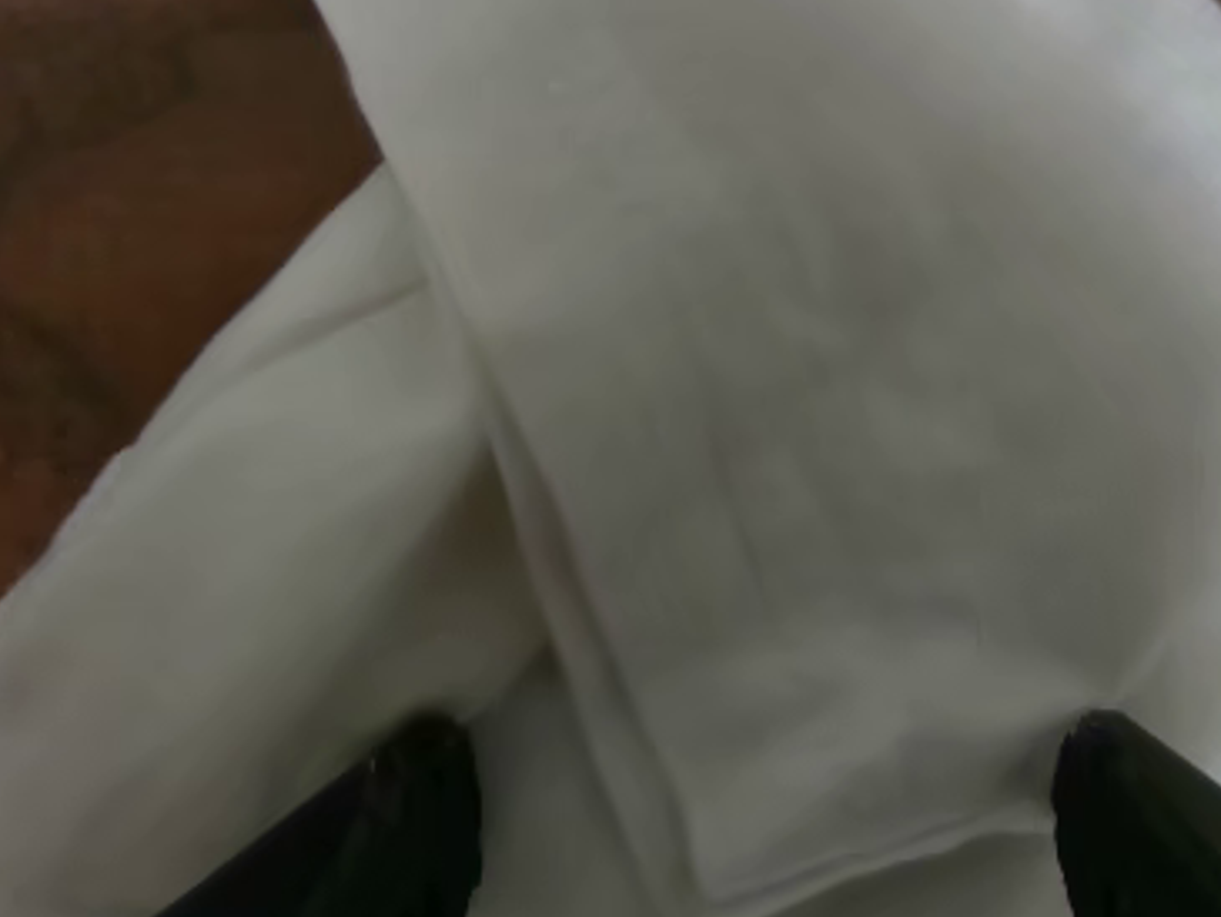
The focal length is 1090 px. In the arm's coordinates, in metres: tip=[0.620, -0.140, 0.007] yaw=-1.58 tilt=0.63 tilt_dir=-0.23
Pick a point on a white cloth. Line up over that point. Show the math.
White cloth: pixel (1018, 413)
Spot straight below the gripper: (763, 770)
Gap right in the image: about 0.024 m
Gap up in the image: about 0.031 m
Image right, in the arm's axes = (cos(yaw), sin(yaw)) = (cos(-1.58), sin(-1.58)) = (-0.009, -1.000)
Image up, in the arm's axes = (-sin(yaw), cos(yaw)) = (1.000, -0.009)
Move = gap right * image right + gap up * image up = 0.024 * (-0.009, -1.000) + 0.031 * (1.000, -0.009) = (0.031, -0.024) m
Target = tip + move = (0.620, -0.140) + (0.031, -0.024) = (0.651, -0.164) m
Distance to move = sqrt(0.031^2 + (-0.024)^2) = 0.039 m
Lined up before the move (within 0.02 m)? 0.039 >= 0.02, so no
